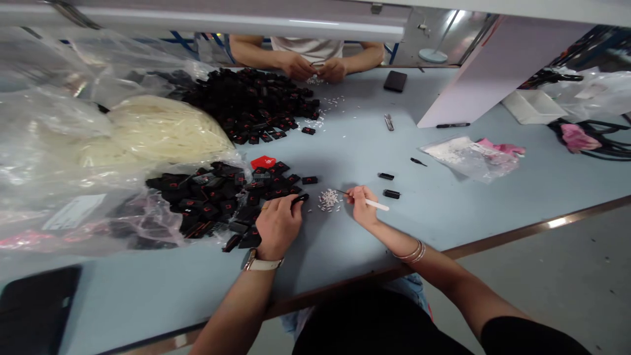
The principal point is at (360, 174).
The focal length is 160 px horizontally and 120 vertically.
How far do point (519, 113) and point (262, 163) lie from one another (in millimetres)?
990

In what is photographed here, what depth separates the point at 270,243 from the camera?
27.0cm

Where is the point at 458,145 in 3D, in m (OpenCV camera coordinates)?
(0.324, -0.129, 0.516)

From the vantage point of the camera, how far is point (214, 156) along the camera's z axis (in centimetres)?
33.6

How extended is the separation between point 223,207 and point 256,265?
0.172 m

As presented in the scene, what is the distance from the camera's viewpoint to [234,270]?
0.904ft

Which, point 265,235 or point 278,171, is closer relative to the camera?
point 265,235

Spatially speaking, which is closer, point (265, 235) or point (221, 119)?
point (265, 235)

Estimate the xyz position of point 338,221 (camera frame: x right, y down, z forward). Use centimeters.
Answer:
(-5.0, 13.6, 35.5)

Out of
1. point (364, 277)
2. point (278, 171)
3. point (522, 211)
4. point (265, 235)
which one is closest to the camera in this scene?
point (265, 235)

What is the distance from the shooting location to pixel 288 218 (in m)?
0.287

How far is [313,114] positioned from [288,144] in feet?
0.529

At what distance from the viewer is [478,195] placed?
445 millimetres

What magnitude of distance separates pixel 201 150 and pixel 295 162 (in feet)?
0.660

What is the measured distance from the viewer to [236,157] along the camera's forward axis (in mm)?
369

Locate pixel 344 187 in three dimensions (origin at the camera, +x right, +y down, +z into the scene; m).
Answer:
(-0.042, 0.039, 0.400)

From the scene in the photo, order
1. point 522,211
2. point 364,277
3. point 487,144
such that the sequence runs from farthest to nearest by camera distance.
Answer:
point 487,144
point 522,211
point 364,277

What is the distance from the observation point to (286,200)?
0.979ft

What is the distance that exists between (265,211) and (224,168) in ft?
0.594

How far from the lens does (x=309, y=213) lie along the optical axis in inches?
14.15

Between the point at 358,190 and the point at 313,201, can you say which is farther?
the point at 313,201

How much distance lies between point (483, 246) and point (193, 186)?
679 mm

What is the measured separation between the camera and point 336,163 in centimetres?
43.3
